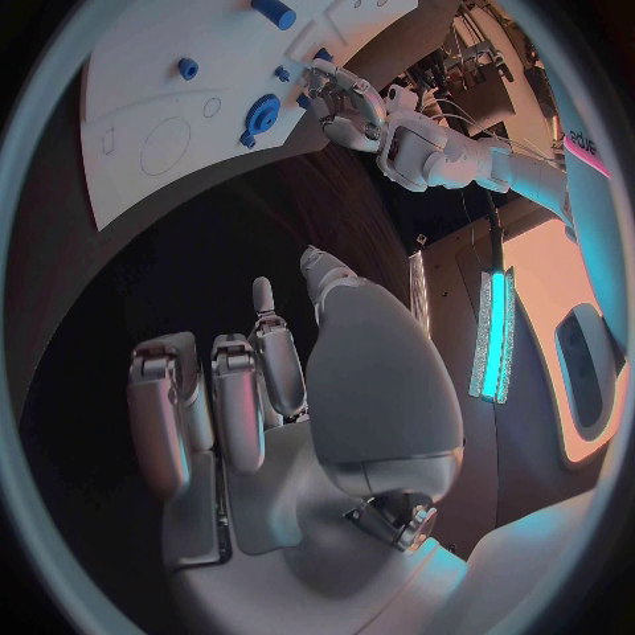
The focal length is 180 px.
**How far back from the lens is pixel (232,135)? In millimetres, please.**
200 mm

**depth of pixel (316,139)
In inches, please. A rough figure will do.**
20 in

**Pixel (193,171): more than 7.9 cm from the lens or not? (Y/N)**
Y

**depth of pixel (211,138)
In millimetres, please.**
170 mm

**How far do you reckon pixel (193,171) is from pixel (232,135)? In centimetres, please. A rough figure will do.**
7 cm

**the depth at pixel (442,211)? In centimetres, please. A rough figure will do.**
216 cm

